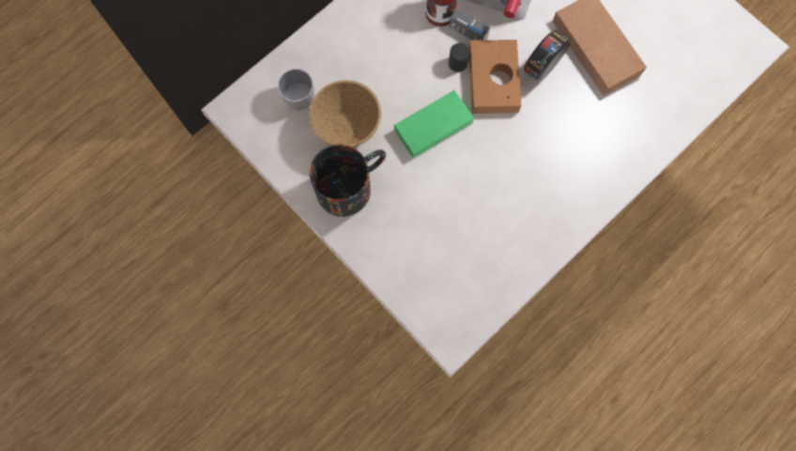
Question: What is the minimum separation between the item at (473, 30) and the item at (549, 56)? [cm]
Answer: 8.7

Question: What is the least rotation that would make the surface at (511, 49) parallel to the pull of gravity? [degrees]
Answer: 90

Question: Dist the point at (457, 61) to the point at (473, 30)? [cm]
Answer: 6.8

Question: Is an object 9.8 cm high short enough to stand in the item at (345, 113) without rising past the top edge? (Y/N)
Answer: N

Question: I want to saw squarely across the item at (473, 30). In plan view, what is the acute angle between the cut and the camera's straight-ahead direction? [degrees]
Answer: 33

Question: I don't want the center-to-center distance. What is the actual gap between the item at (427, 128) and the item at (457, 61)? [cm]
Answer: 4.3

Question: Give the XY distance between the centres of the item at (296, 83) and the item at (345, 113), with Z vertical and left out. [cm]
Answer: 10.0

